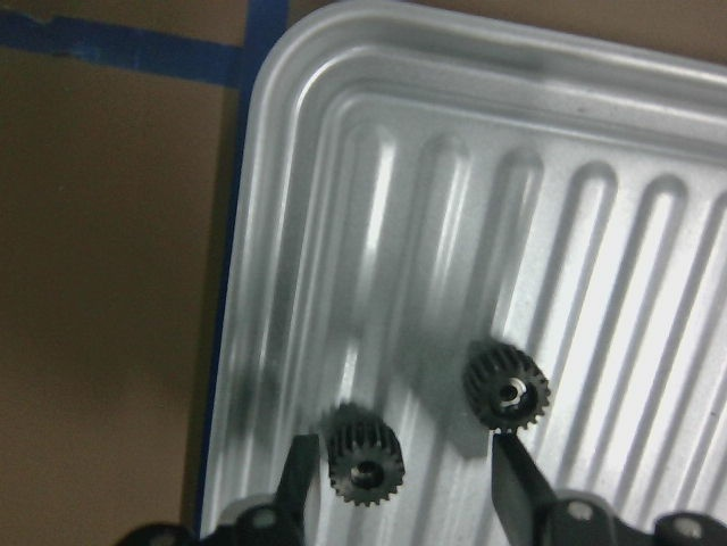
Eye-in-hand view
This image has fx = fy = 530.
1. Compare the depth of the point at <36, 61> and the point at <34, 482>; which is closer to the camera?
the point at <36, 61>
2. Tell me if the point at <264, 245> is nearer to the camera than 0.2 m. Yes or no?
yes
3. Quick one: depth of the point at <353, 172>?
0.140 m
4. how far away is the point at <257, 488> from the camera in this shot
0.161 m
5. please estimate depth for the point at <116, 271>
0.146 m
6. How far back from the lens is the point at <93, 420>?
0.156 m
